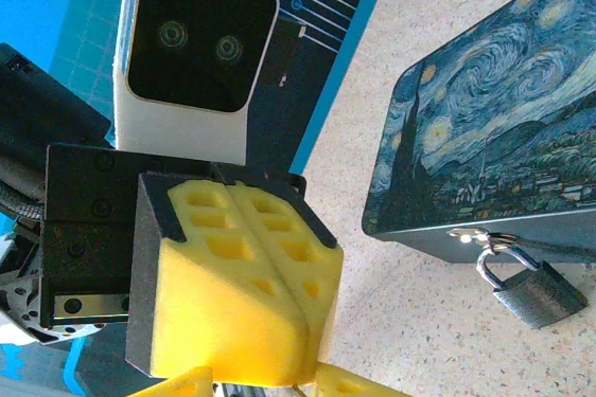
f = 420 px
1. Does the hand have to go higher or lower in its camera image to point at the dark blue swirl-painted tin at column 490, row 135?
up
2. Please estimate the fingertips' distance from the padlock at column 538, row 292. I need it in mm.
184
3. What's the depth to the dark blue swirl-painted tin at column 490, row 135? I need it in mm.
205
